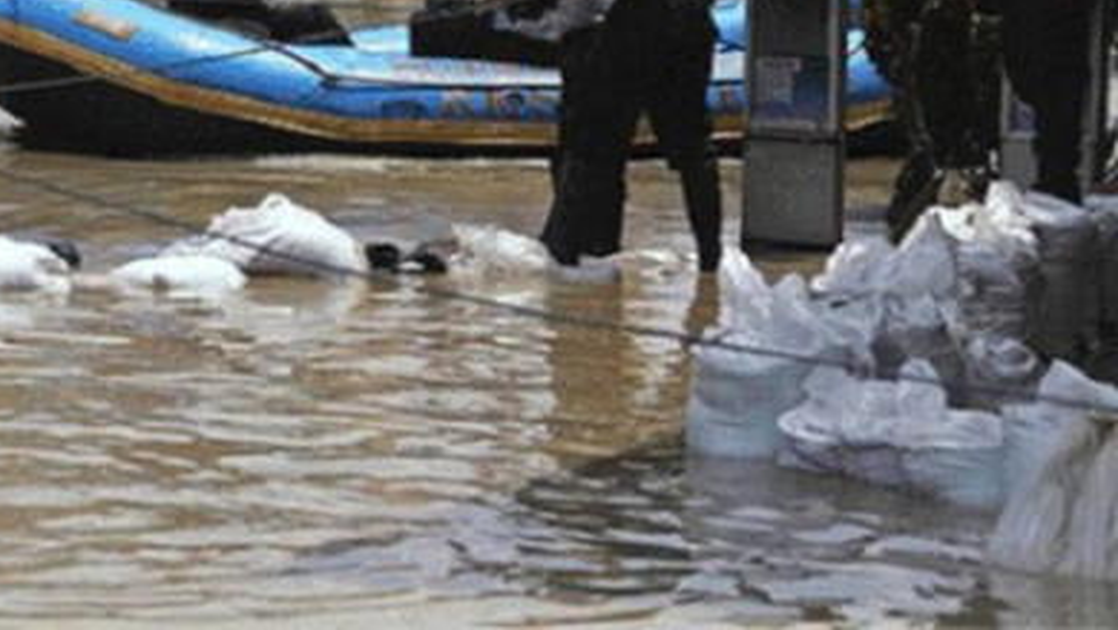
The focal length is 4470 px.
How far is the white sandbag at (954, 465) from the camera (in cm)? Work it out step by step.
Endpoints: (902, 458), (1004, 458)
True span ≈ 24.1 cm
Span in the image = 1004 − 902 = 102 px
Distance from the camera = focal length × true span ÷ span in the image = 4470 × 24.1 ÷ 102 = 1056.1 cm
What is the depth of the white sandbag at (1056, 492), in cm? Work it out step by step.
Endpoints: (1082, 416), (1082, 579)
True span ≈ 35.1 cm
Span in the image = 579 − 416 = 163 px
Distance from the camera = focal length × true span ÷ span in the image = 4470 × 35.1 ÷ 163 = 962.6 cm
